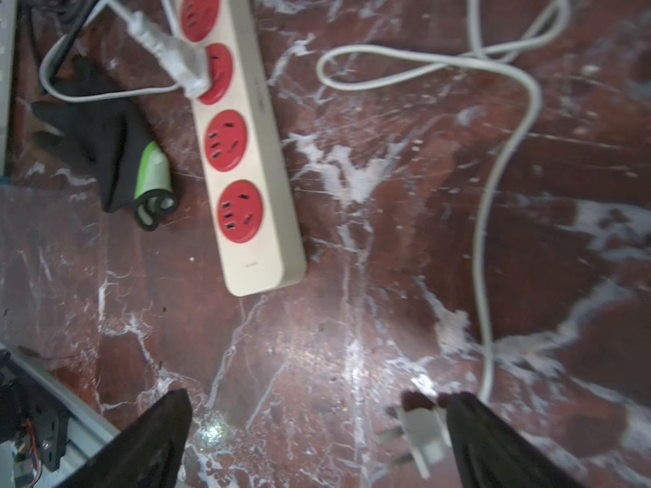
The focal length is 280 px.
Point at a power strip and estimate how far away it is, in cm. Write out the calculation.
Pixel: (247, 184)
Opposite edges: (200, 149), (278, 134)
Span in the image = sqrt((278 - 200)^2 + (149 - 134)^2) = 79 px
True span ≈ 5.2 cm
Depth = focal length * true span / span in the image = 280 * 5.2 / 79 = 18.4 cm
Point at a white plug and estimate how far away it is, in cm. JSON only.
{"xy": [424, 424], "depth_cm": 14.0}
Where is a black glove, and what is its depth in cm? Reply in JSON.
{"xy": [106, 144], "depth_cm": 25.5}
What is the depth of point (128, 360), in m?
0.271
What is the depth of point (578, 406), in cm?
12.5
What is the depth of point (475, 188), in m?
0.143
